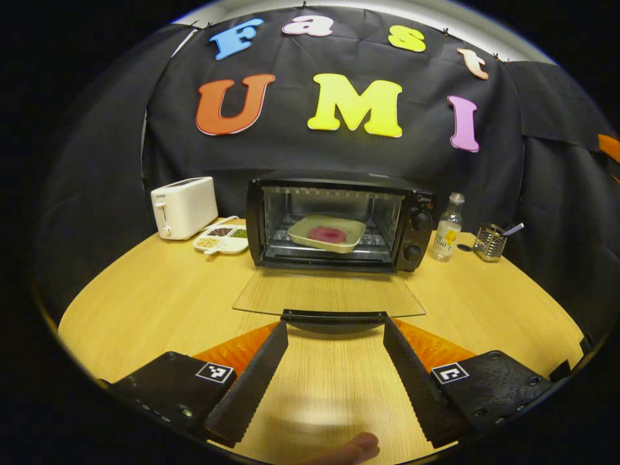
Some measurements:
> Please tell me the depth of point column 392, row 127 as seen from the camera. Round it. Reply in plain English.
59 cm from the camera.
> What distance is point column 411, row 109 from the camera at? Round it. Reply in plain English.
Roughly 55 cm from the viewpoint.
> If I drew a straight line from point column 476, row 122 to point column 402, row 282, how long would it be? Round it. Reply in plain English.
Roughly 81 cm in a straight line.
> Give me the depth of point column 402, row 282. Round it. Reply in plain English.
Somewhere near 36 cm.
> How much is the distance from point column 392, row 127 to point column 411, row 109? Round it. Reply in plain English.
My estimate is 12 cm.
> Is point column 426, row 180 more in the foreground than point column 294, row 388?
no
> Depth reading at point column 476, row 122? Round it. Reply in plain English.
Somewhere near 51 cm.
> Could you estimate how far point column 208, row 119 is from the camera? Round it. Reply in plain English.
It's about 59 cm away.
